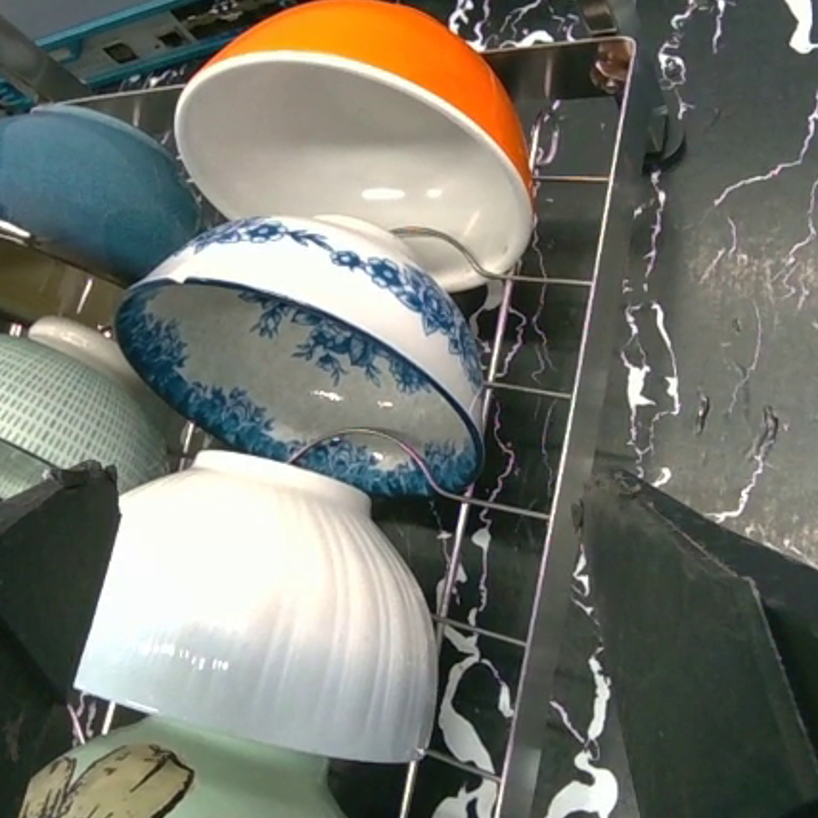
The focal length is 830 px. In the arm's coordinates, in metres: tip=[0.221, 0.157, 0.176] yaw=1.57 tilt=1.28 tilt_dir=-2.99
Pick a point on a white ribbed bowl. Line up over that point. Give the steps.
White ribbed bowl: at (263, 638)
Spot straight below the gripper: (579, 588)
Gap right in the picture: about -0.042 m
Gap up in the picture: about -0.023 m
Picture right, in the arm's axes = (cos(yaw), sin(yaw)) = (cos(1.57), sin(1.57)) = (0.001, 1.000)
Picture up, in the arm's axes = (-sin(yaw), cos(yaw)) = (-1.000, 0.001)
Move = gap right * picture right + gap up * picture up = -0.042 * (0.001, 1.000) + (-0.023) * (-1.000, 0.001) = (0.023, -0.042) m
Target = tip + move = (0.221, 0.157) + (0.023, -0.042) = (0.244, 0.115) m
Length of the move = sqrt(0.023^2 + (-0.042)^2) = 0.048 m
Lined up before the move (within 0.02 m)? 0.048 >= 0.02, so no
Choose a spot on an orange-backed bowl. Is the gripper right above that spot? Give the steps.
Orange-backed bowl: at (347, 117)
Spot straight below the gripper: (579, 588)
Gap right in the picture: about -0.027 m
Gap up in the picture: about 0.125 m
Picture right, in the arm's axes = (cos(yaw), sin(yaw)) = (cos(1.57), sin(1.57)) = (0.001, 1.000)
Picture up, in the arm's axes = (-sin(yaw), cos(yaw)) = (-1.000, 0.001)
Move = gap right * picture right + gap up * picture up = -0.027 * (0.001, 1.000) + 0.125 * (-1.000, 0.001) = (-0.125, -0.027) m
Target = tip + move = (0.221, 0.157) + (-0.125, -0.027) = (0.096, 0.130) m
Length of the move = sqrt((-0.125)^2 + (-0.027)^2) = 0.128 m
Lined up (within 0.02 m)? 0.128 >= 0.02, so no
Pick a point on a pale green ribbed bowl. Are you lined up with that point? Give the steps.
Pale green ribbed bowl: at (4, 409)
Spot straight below the gripper: (579, 588)
Gap right in the picture: about -0.150 m
Gap up in the picture: about 0.052 m
Picture right, in the arm's axes = (cos(yaw), sin(yaw)) = (cos(1.57), sin(1.57)) = (0.001, 1.000)
Picture up, in the arm's axes = (-sin(yaw), cos(yaw)) = (-1.000, 0.001)
Move = gap right * picture right + gap up * picture up = -0.150 * (0.001, 1.000) + 0.052 * (-1.000, 0.001) = (-0.052, -0.150) m
Target = tip + move = (0.221, 0.157) + (-0.052, -0.150) = (0.169, 0.007) m
Length of the move = sqrt((-0.052)^2 + (-0.150)^2) = 0.159 m
Lined up (within 0.02 m)? 0.159 >= 0.02, so no
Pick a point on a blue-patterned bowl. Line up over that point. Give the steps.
Blue-patterned bowl: at (292, 332)
Spot straight below the gripper: (579, 588)
Gap right in the picture: about -0.078 m
Gap up in the picture: about 0.087 m
Picture right, in the arm's axes = (cos(yaw), sin(yaw)) = (cos(1.57), sin(1.57)) = (0.001, 1.000)
Picture up, in the arm's axes = (-sin(yaw), cos(yaw)) = (-1.000, 0.001)
Move = gap right * picture right + gap up * picture up = -0.078 * (0.001, 1.000) + 0.087 * (-1.000, 0.001) = (-0.087, -0.078) m
Target = tip + move = (0.221, 0.157) + (-0.087, -0.078) = (0.134, 0.079) m
Length of the move = sqrt((-0.087)^2 + (-0.078)^2) = 0.117 m
Lined up before the move (within 0.02 m)? 0.117 >= 0.02, so no
